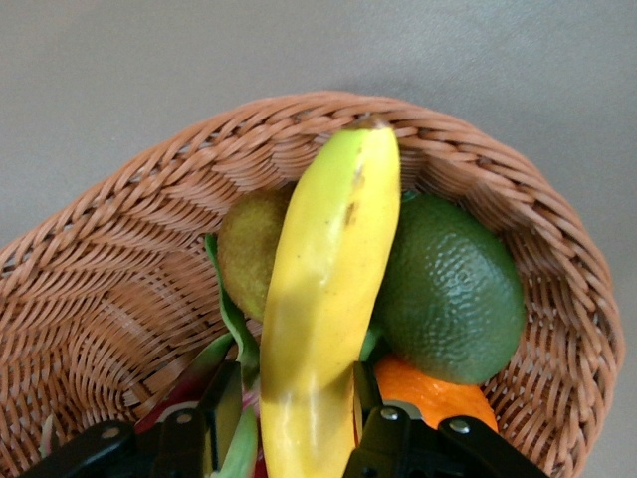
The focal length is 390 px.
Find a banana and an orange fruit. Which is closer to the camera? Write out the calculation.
Banana: pixel (341, 216), depth ~ 13.2 cm
Orange fruit: pixel (439, 398), depth ~ 17.4 cm
Compare the depths: 13.2 < 17.4
Closer: banana
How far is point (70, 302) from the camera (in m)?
0.216
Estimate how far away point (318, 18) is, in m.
0.195
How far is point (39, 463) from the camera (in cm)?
9.5
